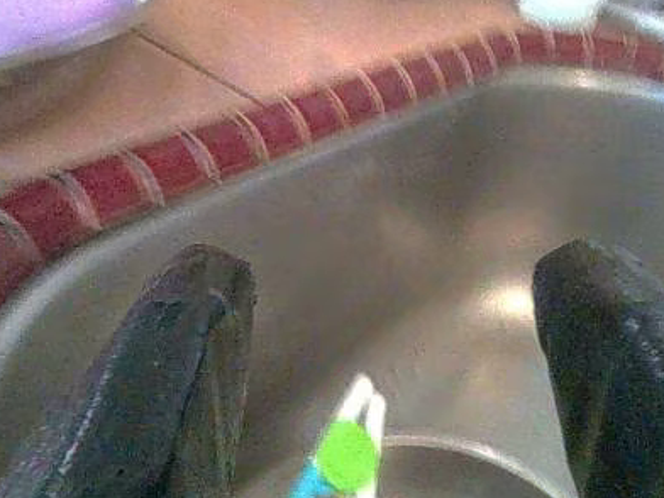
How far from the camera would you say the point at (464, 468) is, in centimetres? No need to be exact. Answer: 27
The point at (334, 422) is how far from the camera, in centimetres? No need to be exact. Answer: 27
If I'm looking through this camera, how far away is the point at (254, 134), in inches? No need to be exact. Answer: 8
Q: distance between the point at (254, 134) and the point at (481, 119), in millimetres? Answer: 126
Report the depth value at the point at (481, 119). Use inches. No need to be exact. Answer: 12
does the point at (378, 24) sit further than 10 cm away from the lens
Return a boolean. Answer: true
